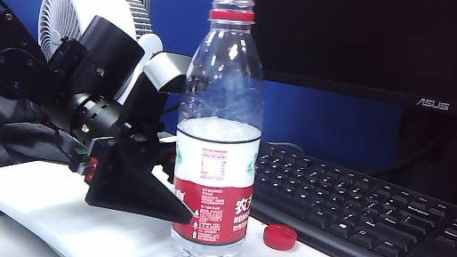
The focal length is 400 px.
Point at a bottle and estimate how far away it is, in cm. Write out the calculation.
Pixel: (220, 111)
Opposite edges: (177, 130), (259, 138)
Apparent size = sqrt((259 - 177)^2 + (138 - 130)^2) = 82 px
True size: about 6.3 cm
Distance from the camera = focal length * true size / apparent size = 400 * 6.3 / 82 = 30.7 cm
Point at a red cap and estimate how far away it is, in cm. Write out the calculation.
Pixel: (280, 236)
Opposite edges: (263, 234), (296, 239)
Apparent size = sqrt((296 - 263)^2 + (239 - 234)^2) = 33 px
True size: about 3.3 cm
Distance from the camera = focal length * true size / apparent size = 400 * 3.3 / 33 = 40.0 cm
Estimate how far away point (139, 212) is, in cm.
32.1
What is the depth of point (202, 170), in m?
0.311
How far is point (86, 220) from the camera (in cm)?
43.2
